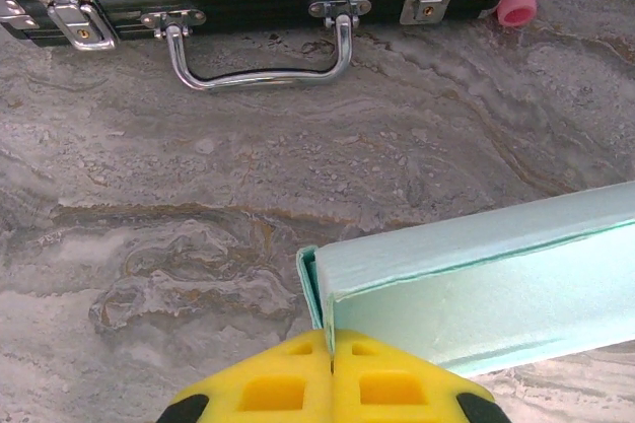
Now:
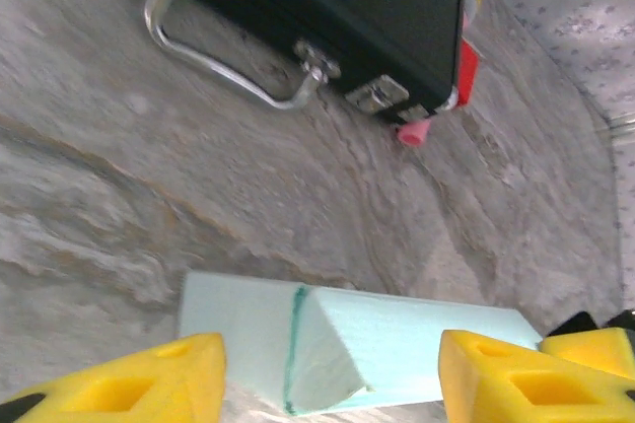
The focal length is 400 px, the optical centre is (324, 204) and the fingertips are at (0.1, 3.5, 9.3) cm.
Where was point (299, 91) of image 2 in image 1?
[339, 48]
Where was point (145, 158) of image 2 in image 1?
[226, 187]
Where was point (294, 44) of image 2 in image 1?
[309, 8]
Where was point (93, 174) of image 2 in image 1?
[191, 219]
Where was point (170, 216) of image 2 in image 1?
[267, 227]
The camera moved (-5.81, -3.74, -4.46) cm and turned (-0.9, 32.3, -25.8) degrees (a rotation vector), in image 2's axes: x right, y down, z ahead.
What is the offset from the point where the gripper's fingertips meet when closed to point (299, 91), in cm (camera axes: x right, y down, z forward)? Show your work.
Same point in image 1: (339, 48)
Lens distortion: small
Corrected for the turn = (339, 48) rotated by (0.9, -32.3, 25.8) degrees = (182, -4)
Parallax in x = 182 - 299 = -117 px
Pixels from centre = 182 - 324 = -142 px
Depth = (focal length * move right - pixels from centre * move ahead) / parallax = (400 * (-5.81) - (-142) * (-4.46)) / (-117) = (-2324 - 633.32) / (-117) = -2957.32 / (-117) = 25.3 cm
Right of the camera = (x - centre x) * depth / focal length = (299 - 324) * 25.3 / 400 = -1.6 cm
Down from the camera = (y - centre y) * depth / focal length = (91 - 204) * 25.3 / 400 = -7.1 cm
Offset = (right, down, depth) - fingertips = (-1.6, -7.1, 25.3) - (0.1, 3.5, 9.3) = (-1.7, -10.6, 16.0) cm
Is that point where the fingertips would close? no
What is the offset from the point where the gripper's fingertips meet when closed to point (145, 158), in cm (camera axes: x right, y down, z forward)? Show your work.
Same point in image 1: (226, 187)
Lens distortion: small
Corrected for the turn = (226, 187) rotated by (0.9, -32.3, 25.8) degrees = (-51, 53)
Parallax in x = -51 - 145 = -196 px
Pixels from centre = -51 - 324 = -375 px
Depth = (focal length * move right - pixels from centre * move ahead) / parallax = (400 * (-5.81) - (-375) * (-4.46)) / (-196) = (-2324 - 1672.5) / (-196) = -3996.5 / (-196) = 20.4 cm
Right of the camera = (x - centre x) * depth / focal length = (145 - 324) * 20.4 / 400 = -9.1 cm
Down from the camera = (y - centre y) * depth / focal length = (158 - 204) * 20.4 / 400 = -2.3 cm
Offset = (right, down, depth) - fingertips = (-9.1, -2.3, 20.4) - (0.1, 3.5, 9.3) = (-9.2, -5.8, 11.1) cm
Is that point where the fingertips would close? no
